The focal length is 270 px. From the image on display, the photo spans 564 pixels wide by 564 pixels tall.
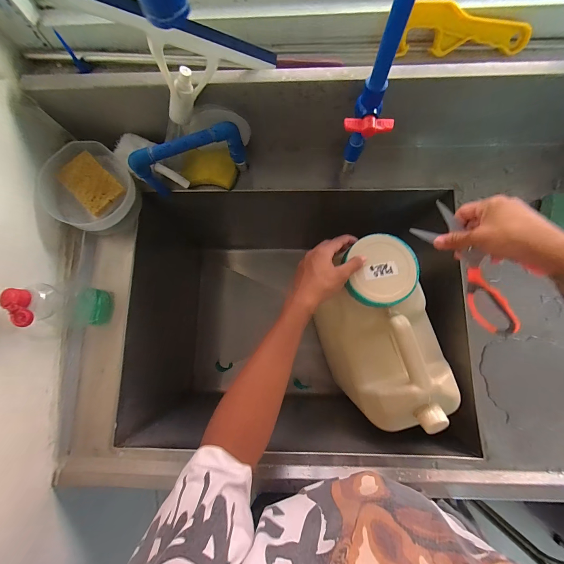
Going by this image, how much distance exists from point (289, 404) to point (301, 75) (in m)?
0.790

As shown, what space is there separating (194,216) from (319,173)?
17.40 inches

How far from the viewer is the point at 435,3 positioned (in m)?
0.361

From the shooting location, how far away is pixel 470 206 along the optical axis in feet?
1.215

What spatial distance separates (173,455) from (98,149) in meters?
0.549

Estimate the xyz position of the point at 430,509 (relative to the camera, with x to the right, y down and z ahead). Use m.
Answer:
(0.172, 0.265, 0.315)

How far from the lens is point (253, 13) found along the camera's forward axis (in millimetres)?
391

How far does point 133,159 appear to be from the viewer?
1.350 feet

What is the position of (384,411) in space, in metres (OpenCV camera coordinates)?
(0.165, 0.209, 0.435)

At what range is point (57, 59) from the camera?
417 millimetres

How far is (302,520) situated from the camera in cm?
29.5

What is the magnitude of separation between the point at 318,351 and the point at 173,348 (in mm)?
433

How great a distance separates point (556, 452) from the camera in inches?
17.21

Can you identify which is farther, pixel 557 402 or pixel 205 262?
pixel 205 262

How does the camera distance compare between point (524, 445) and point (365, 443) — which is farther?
point (365, 443)

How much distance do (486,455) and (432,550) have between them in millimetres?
268

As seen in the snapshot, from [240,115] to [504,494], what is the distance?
0.728m

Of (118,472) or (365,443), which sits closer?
(118,472)

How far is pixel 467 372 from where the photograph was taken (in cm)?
46.4

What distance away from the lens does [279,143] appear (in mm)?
518

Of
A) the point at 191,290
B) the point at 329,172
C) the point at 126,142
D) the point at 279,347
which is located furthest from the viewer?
the point at 191,290

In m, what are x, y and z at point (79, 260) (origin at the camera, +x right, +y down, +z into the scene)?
(-0.376, -0.039, 0.491)

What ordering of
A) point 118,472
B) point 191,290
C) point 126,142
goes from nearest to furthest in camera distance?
point 118,472 < point 126,142 < point 191,290
